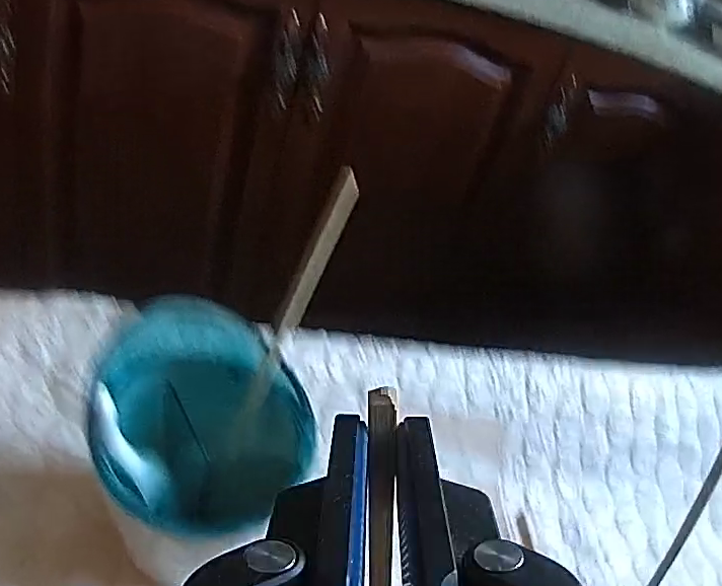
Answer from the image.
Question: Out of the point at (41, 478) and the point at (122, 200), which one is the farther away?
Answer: The point at (122, 200)

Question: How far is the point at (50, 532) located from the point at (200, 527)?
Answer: 144mm

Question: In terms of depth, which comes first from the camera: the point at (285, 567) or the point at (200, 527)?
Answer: The point at (285, 567)

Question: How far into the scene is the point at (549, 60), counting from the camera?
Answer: 889mm

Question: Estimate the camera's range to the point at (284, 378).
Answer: 339mm

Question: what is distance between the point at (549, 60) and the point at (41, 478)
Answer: 873mm

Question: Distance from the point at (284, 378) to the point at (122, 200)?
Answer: 678mm

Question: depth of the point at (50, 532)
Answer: 339mm

